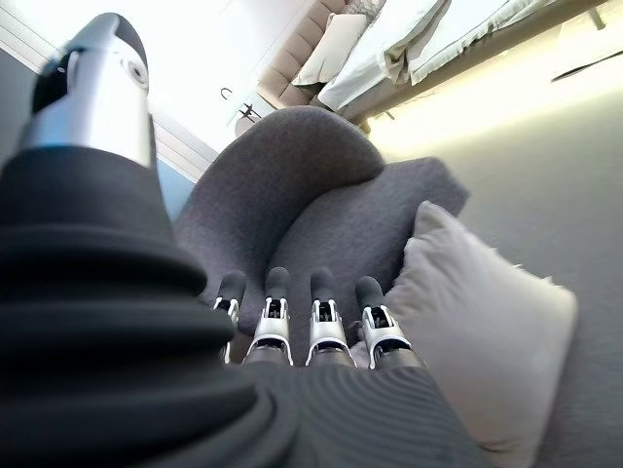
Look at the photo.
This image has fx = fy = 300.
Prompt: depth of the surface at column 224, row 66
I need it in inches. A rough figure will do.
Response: 76 in.

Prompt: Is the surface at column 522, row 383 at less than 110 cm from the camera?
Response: Yep.

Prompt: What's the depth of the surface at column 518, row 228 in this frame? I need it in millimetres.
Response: 780 mm.

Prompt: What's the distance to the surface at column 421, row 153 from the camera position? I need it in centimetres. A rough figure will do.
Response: 131 cm.

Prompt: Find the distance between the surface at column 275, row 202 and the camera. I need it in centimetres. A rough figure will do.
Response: 102 cm.

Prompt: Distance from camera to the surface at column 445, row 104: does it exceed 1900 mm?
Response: Nope.

